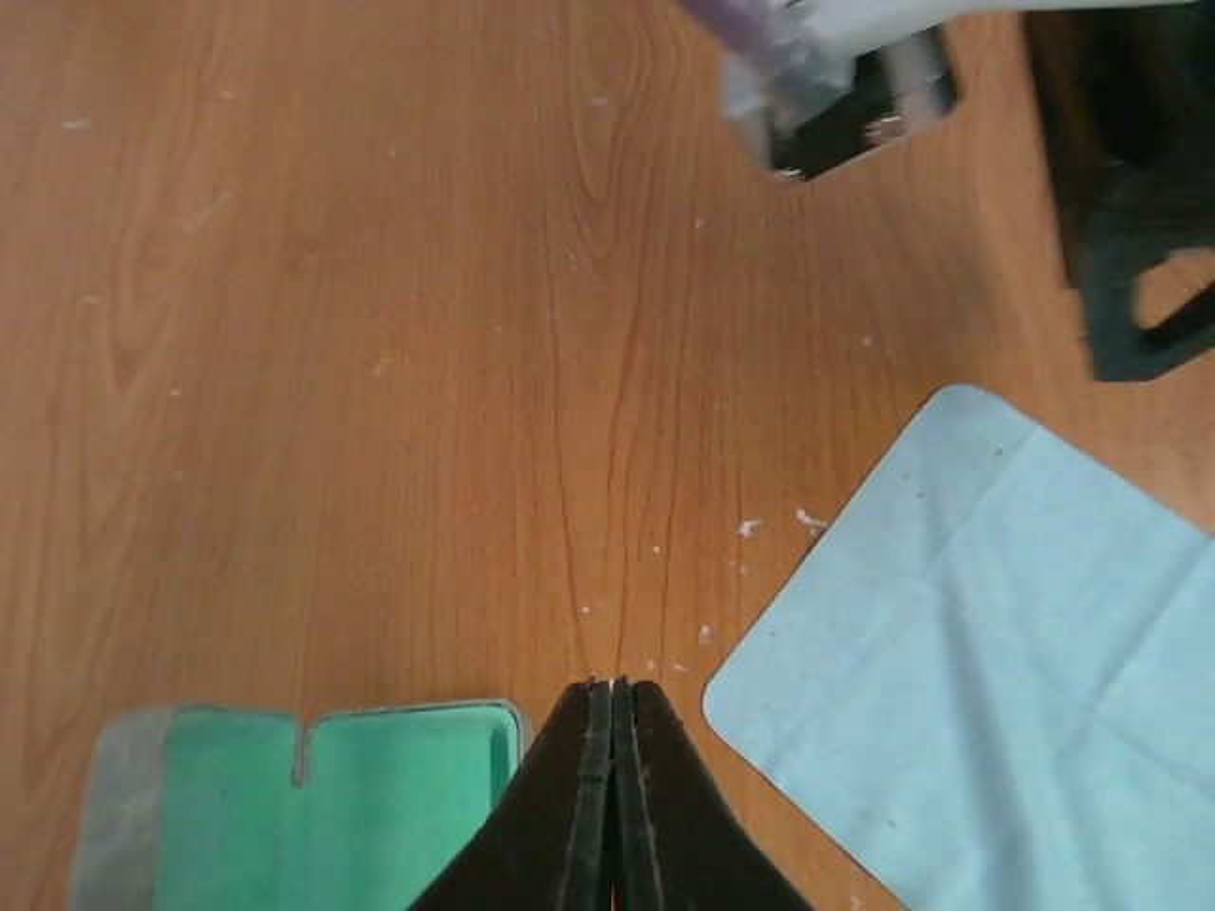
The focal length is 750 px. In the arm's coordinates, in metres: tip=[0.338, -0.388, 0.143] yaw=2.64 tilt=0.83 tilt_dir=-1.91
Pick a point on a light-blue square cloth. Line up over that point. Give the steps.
Light-blue square cloth: pixel (976, 682)
Where the gripper would land: (611, 729)
Gap right in the picture ≈ 0.079 m
Gap up in the picture ≈ 0.016 m
Picture right, in the arm's axes = (cos(yaw), sin(yaw)) = (cos(2.64), sin(2.64)) = (-0.877, 0.481)
Picture up, in the arm's axes = (-sin(yaw), cos(yaw)) = (-0.481, -0.877)
Move = gap right × picture right + gap up × picture up = 0.079 × (-0.877, 0.481) + 0.016 × (-0.481, -0.877) = (-0.077, 0.024) m
New position = tip + move = (0.338, -0.388) + (-0.077, 0.024) = (0.261, -0.364) m
Distance to move = √((-0.077)² + 0.024²) = 0.081 m
Lined up already (within 0.02 m)? 0.081 ≥ 0.02, so no
